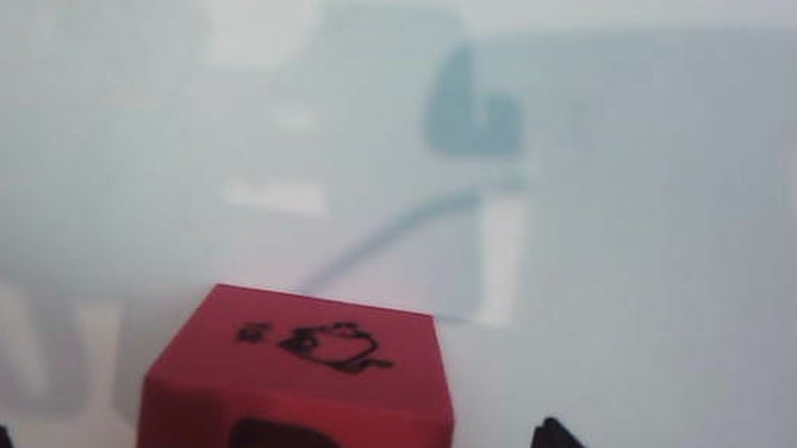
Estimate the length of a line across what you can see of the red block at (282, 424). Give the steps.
Physical span ≈ 4.7 cm
Edges: (140, 410), (452, 442)
Span in the image = √((452 - 140)² + (442 - 410)²) = 314 px
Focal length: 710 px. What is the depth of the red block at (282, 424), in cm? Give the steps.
Distance = focal length · physical span / span in the image = 710 · 4.7 / 314 = 10.6 cm
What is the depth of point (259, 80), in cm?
15.2
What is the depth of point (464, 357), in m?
0.158
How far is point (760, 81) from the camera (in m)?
0.145
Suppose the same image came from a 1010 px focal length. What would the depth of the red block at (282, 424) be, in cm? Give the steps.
Distance = focal length · physical span / span in the image = 1010 · 4.7 / 314 = 15.1 cm
